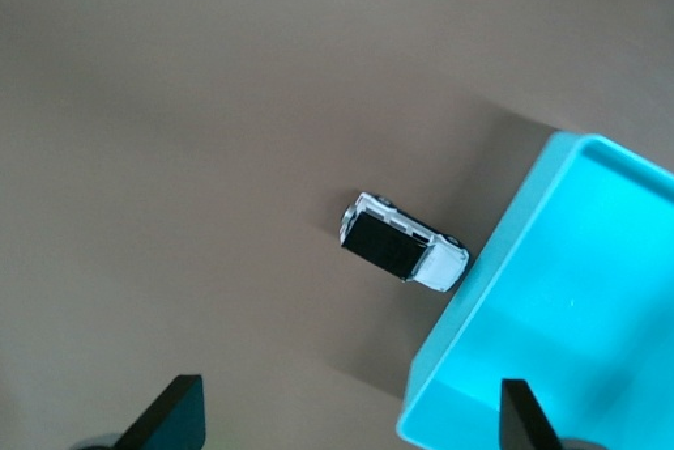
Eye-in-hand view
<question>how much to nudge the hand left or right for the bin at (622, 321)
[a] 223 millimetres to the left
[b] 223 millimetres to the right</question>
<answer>b</answer>
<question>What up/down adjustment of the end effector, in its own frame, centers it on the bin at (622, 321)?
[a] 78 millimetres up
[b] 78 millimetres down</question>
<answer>b</answer>
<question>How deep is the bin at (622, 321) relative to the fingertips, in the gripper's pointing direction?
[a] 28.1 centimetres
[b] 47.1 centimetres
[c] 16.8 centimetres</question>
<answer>a</answer>
